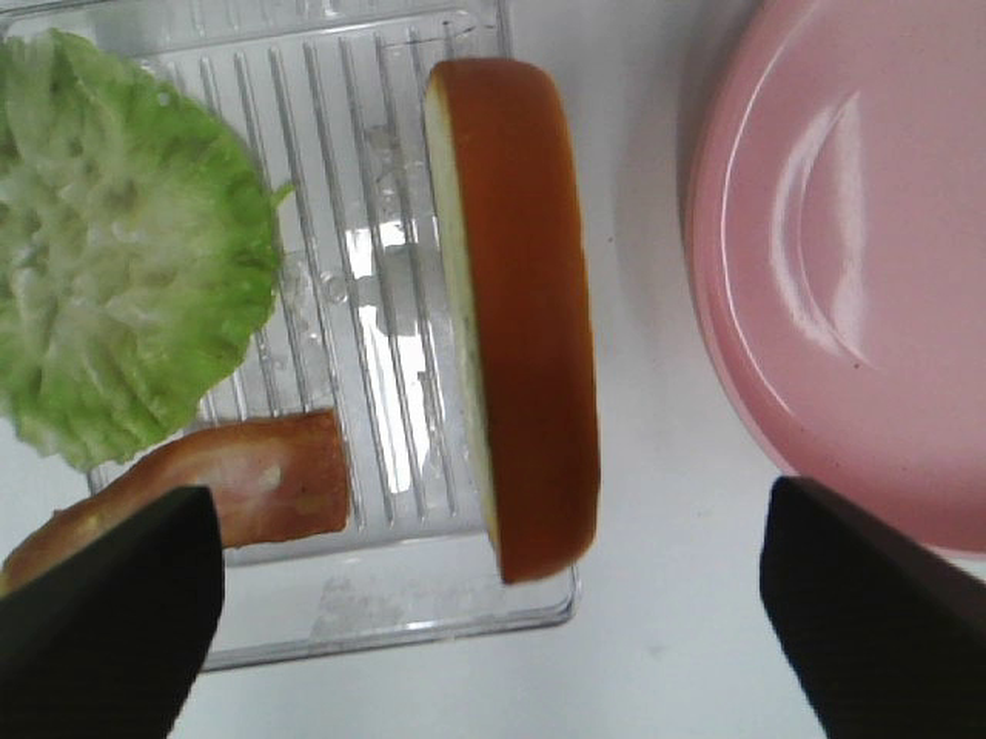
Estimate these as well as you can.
Operator: The glossy pink plastic plate at (837, 216) is where the smooth bacon strip at (275, 476) has to end up. Which way does it move, left or right? Format: JSON
Robot: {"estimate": "right"}
Operator: Which vertical direction, in this photo, should the gripper move to put distance between itself and the glossy pink plastic plate at (837, 216)? Format: JSON
Robot: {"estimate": "down"}
Operator: In the image, to move the smooth bacon strip at (275, 476) to the glossy pink plastic plate at (837, 216), is the direction down or up? Format: JSON
Robot: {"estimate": "up"}
Operator: fingertips past the smooth bacon strip at (275, 476) after moving the gripper 28 cm forward? Format: JSON
Robot: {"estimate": true}
Operator: Will the fingertips go beyond the glossy pink plastic plate at (837, 216) if the gripper is pushed forward 20 cm? Format: JSON
Robot: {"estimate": true}
